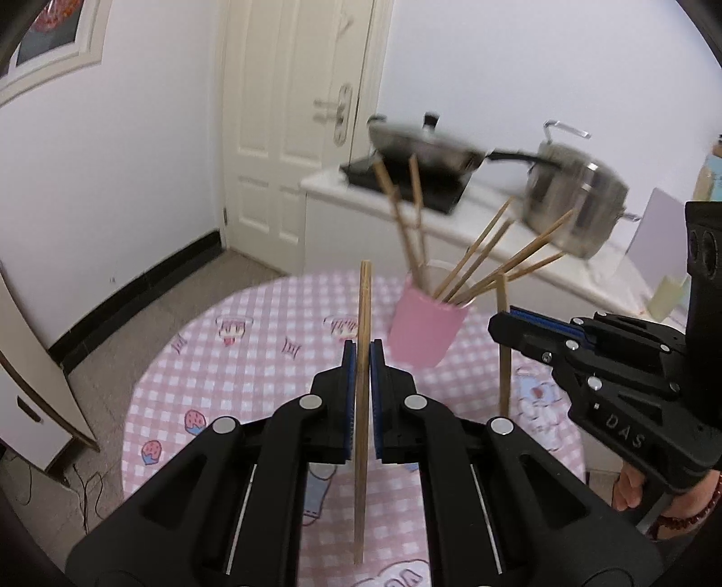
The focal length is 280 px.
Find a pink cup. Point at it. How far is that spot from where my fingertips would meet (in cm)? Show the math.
Where the fingertips would meet: pixel (363, 351), depth ~ 13.1 cm
Pink cup: pixel (424, 324), depth ~ 29.2 cm
Forward = object depth - fingertip depth = 29.2 - 13.1 = 16.1 cm
Right of the fingertips ~ 6.6 cm
Down from the fingertips ~ 1.4 cm
Distance = sqrt(forward**2 + right**2 + down**2) = sqrt(16.1**2 + 6.6**2 + 1.4**2) = 17.5 cm
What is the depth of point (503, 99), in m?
0.685
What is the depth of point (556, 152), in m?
0.488
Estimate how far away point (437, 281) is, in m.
0.338
